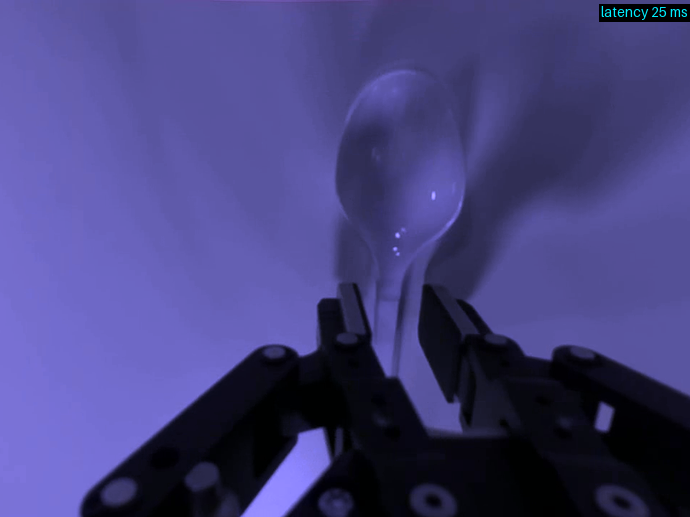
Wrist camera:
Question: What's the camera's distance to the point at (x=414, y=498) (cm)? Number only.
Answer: 7.0

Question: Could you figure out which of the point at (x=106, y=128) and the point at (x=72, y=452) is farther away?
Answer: point at (x=72, y=452)

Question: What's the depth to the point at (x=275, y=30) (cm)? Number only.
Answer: 14.5

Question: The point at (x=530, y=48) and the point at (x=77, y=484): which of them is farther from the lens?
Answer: point at (x=77, y=484)

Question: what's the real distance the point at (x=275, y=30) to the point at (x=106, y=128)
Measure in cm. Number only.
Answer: 6.5

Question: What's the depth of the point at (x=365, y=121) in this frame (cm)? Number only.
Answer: 15.2

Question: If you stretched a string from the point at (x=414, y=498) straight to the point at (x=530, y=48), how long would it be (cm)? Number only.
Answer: 12.7

